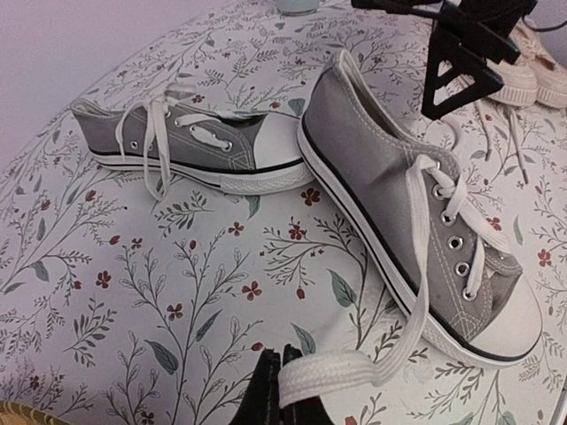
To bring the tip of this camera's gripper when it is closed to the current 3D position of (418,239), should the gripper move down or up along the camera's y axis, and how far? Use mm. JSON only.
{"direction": "up", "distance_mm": 35}

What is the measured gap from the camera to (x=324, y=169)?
0.671ft

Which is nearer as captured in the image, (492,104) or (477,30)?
(477,30)

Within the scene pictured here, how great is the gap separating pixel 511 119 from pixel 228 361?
1.320 ft

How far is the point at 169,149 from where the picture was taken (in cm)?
24.7

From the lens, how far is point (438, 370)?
0.171m

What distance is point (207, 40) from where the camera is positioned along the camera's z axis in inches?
17.26

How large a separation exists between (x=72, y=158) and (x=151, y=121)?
180mm

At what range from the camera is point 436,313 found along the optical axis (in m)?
0.160

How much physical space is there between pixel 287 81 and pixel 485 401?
1.246ft

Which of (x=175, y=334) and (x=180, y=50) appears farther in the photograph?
(x=180, y=50)

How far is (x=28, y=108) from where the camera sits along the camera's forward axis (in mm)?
338

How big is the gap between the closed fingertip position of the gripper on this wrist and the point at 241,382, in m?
0.115

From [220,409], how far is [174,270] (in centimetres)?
11.4

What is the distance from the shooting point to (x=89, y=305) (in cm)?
21.9

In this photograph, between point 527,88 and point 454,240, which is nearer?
point 454,240

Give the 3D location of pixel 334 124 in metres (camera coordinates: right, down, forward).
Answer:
(0.035, -0.054, 0.189)

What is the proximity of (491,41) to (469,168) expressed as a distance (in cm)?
13.3

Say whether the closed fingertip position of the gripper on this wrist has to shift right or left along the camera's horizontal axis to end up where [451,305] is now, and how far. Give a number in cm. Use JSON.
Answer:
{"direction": "right", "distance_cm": 10.2}

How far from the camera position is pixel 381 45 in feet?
1.265

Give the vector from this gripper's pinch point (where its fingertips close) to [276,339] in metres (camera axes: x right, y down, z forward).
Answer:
(-0.003, 0.040, 0.104)

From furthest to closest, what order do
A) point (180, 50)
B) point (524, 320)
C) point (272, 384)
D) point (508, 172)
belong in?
point (180, 50) → point (508, 172) → point (524, 320) → point (272, 384)

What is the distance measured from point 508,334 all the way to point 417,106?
0.841 ft

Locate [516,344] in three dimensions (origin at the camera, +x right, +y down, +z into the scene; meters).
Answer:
(0.154, 0.089, 0.141)

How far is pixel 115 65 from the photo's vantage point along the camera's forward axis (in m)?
0.435

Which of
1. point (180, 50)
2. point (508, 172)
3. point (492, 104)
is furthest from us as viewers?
point (180, 50)

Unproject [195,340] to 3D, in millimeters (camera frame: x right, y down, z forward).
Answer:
(-62, 96, 200)
